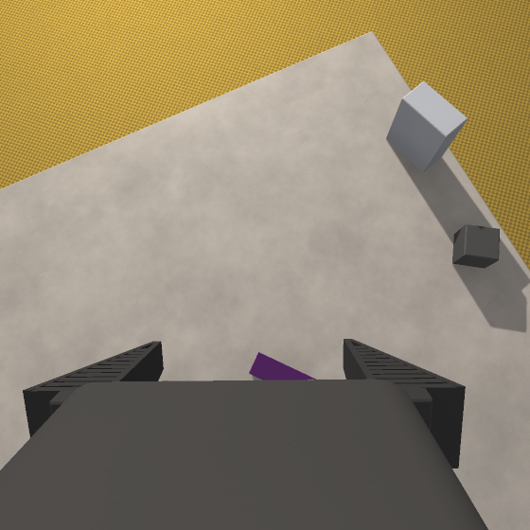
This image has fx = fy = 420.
> Give the two-axis move, ignoring depth, that centers the gripper on the block at pixel x=274, y=370.
(a) 0.3 in to the right, 4.9 in up
(b) 0.3 in to the right, 4.9 in down
b
> My camera shows the box at pixel x=425, y=126; should I move up or down in this frame to point straight at it?
(a) up
(b) down
a
> how far sideways is point x=309, y=232 from the tool tip
(a) 1.8 in to the right
(b) 1.8 in to the left
a
> You're looking through the wrist camera. How would you move to aim straight at point x=510, y=519?
(a) 8.9 in to the left, 9.9 in up
(b) 8.9 in to the left, 9.9 in down
(c) 8.9 in to the right, 9.9 in up
(d) 8.9 in to the right, 9.9 in down
d
